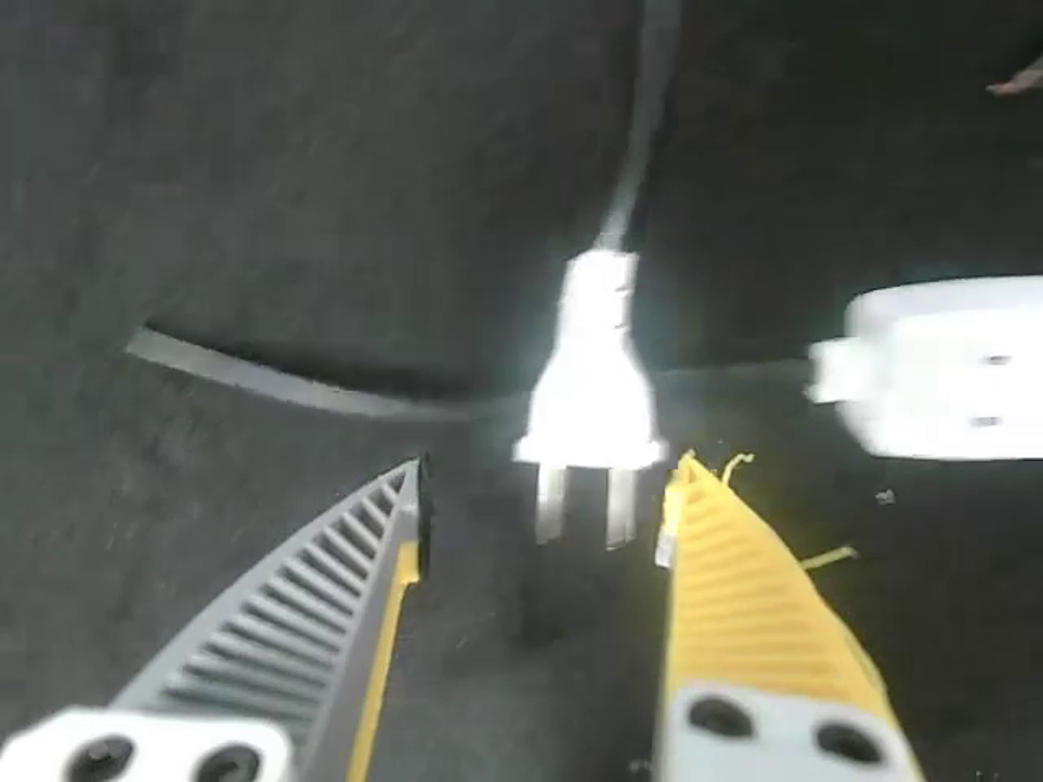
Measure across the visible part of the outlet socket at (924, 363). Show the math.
Real size ≈ 3.2 cm
Edges: (924, 284), (924, 458)
Size in pixels = 458 - 284 = 174 px
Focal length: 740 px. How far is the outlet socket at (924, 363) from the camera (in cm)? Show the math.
Distance from the camera = focal length · real size / size in pixels = 740 · 3.2 / 174 = 13.6 cm
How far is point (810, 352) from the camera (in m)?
0.15
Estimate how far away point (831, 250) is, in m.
0.14
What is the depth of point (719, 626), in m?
0.09
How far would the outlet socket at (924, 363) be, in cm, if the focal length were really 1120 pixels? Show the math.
Distance from the camera = focal length · real size / size in pixels = 1120 · 3.2 / 174 = 20.6 cm
